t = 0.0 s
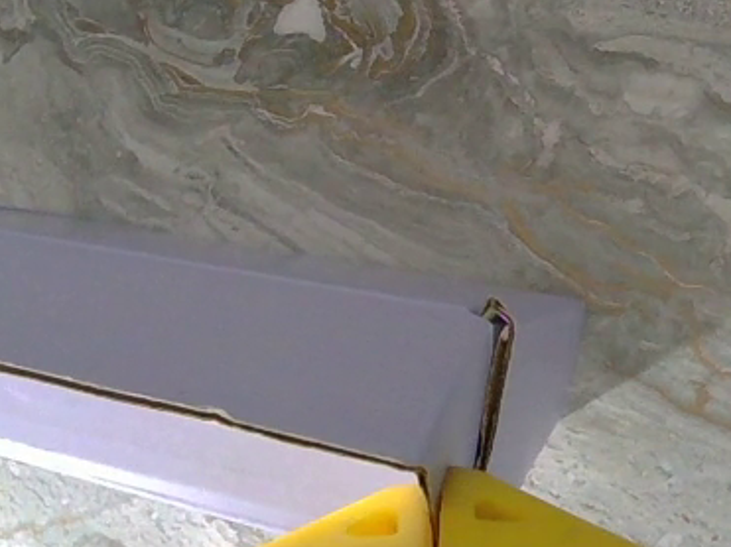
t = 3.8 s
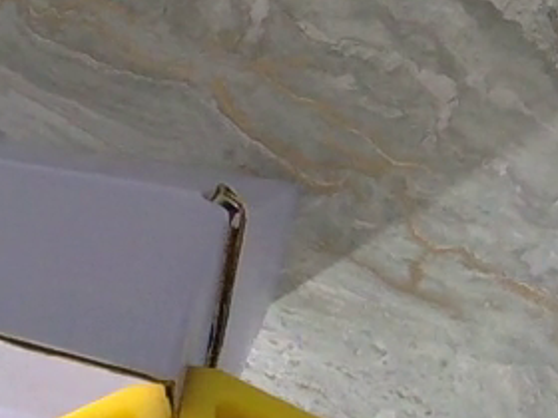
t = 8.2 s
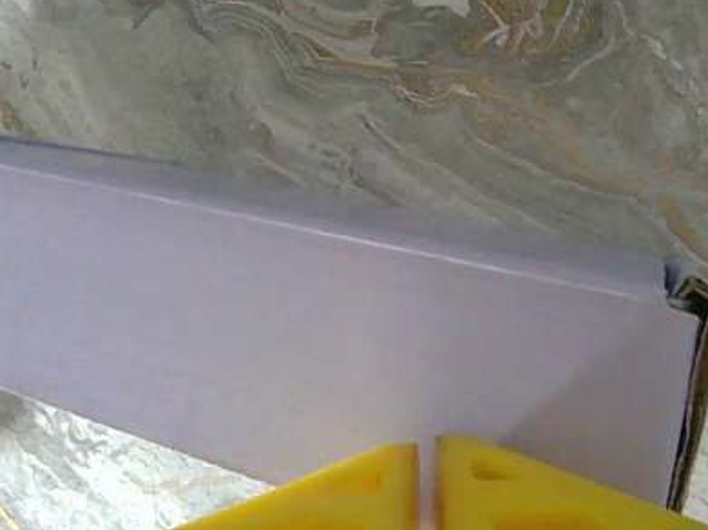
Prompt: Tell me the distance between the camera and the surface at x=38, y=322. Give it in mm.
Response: Its depth is about 129 mm.

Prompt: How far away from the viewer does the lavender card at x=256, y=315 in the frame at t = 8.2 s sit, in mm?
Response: 109 mm, roughly.

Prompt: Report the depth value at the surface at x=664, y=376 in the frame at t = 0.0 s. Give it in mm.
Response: Its depth is about 235 mm.

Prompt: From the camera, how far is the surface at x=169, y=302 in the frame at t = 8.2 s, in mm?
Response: That's 116 mm.

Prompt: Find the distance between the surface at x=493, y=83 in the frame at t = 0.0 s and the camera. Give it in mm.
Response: It's about 260 mm away.

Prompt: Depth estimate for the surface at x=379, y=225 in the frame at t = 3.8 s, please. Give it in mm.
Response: I'd estimate 250 mm.

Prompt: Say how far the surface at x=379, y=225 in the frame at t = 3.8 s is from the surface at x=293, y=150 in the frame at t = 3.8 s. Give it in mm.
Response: Straight line: 35 mm.

